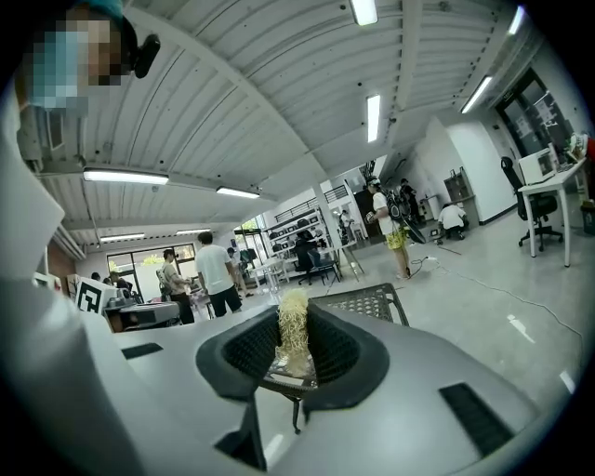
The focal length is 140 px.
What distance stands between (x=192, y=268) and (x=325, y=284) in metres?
5.392

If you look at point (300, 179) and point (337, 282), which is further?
point (300, 179)

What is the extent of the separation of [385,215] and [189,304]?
3483 mm

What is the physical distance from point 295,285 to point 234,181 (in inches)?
116.24

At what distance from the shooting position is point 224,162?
2.254 metres

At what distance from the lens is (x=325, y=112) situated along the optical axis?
5.981ft

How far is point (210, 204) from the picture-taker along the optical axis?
348.9cm

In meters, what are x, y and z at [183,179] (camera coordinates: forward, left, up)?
(2.043, 2.030, 1.016)

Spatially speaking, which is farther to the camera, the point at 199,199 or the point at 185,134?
the point at 199,199

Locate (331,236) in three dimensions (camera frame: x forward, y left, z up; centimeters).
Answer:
(396.2, -102.0, -1.7)

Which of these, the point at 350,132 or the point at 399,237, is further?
the point at 350,132

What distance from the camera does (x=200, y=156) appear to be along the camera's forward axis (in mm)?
1859

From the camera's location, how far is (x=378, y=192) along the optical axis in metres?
1.844

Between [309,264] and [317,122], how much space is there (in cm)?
302.3

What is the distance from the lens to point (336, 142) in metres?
2.722

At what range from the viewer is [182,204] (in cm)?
283.6

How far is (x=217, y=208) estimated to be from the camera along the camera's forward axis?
3860 mm

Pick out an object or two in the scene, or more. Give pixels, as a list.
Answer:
- sponge (293, 327)
